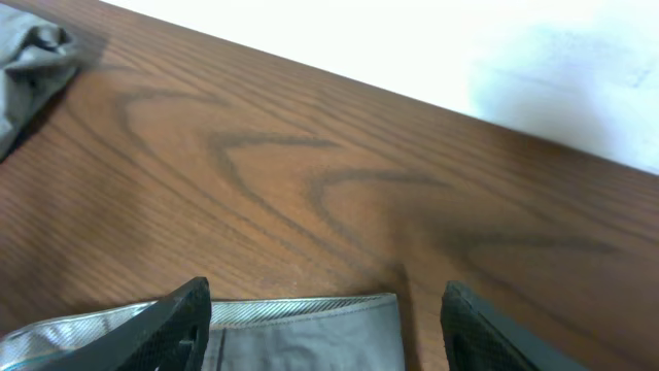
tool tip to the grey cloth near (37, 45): 35 centimeters
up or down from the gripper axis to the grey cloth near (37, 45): up
